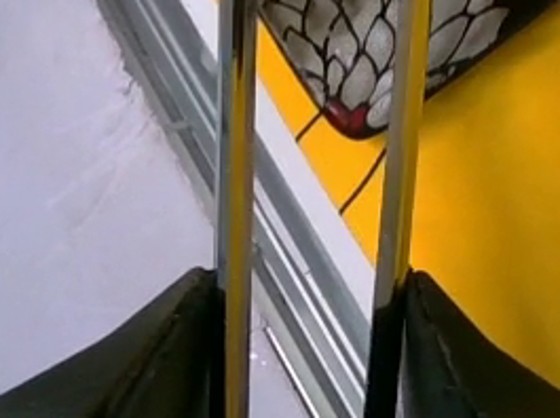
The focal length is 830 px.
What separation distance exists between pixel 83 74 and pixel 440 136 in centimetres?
19.8

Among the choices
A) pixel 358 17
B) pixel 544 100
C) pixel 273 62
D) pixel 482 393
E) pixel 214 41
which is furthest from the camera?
pixel 214 41

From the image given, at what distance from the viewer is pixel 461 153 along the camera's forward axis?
0.277 metres

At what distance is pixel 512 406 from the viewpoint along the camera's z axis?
84 mm

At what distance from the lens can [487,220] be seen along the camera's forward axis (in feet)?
0.907

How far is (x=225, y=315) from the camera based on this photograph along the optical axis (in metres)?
0.140

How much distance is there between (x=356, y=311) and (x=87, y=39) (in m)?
0.185

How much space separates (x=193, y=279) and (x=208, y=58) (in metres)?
0.229

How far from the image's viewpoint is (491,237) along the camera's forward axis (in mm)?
277

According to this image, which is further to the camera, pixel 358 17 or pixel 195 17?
pixel 195 17

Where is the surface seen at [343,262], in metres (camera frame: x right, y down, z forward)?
(0.025, 0.021, 0.325)

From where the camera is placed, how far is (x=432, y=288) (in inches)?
5.17

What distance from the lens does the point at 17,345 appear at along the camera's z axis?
493 millimetres

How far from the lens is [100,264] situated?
42.4cm

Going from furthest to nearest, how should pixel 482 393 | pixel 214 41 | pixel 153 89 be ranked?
pixel 153 89 → pixel 214 41 → pixel 482 393

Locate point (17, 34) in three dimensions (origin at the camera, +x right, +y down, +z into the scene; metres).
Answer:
(-0.134, -0.090, 0.435)

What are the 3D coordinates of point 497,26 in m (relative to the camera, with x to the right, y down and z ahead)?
(0.065, -0.054, 0.240)

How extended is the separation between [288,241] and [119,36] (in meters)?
0.128

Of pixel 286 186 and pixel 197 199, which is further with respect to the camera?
pixel 197 199

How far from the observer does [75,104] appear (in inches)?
16.27

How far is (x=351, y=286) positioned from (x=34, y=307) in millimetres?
223

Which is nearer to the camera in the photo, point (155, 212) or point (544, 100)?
point (544, 100)

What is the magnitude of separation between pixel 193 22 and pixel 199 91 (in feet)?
0.097
